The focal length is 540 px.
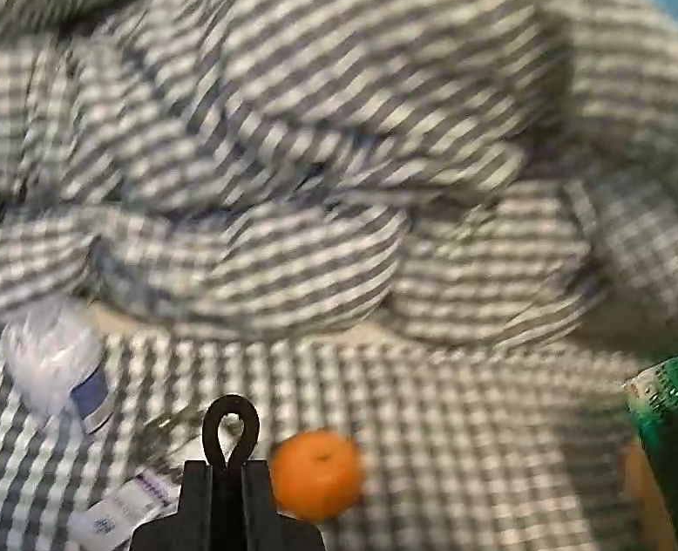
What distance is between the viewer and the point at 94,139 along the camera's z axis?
14.54 inches

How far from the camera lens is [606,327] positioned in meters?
0.491

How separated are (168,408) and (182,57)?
25.7 centimetres

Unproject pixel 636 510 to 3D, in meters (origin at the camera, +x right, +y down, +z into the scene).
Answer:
(0.239, 0.165, 0.340)

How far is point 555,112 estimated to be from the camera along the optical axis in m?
0.398

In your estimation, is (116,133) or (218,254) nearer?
(116,133)

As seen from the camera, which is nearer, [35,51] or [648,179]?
[35,51]

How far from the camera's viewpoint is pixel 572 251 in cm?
43.7

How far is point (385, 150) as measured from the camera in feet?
1.271

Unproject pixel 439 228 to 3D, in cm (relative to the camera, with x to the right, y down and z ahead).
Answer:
(8.6, -4.0, 45.1)

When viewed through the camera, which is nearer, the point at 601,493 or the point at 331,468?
the point at 331,468

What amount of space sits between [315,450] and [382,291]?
17.3 cm

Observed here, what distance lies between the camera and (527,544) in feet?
1.017

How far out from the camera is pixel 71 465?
11.91 inches

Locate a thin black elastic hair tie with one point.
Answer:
(229,432)

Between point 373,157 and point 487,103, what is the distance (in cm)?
9.8

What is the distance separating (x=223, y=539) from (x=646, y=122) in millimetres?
390

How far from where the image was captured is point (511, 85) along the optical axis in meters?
0.370
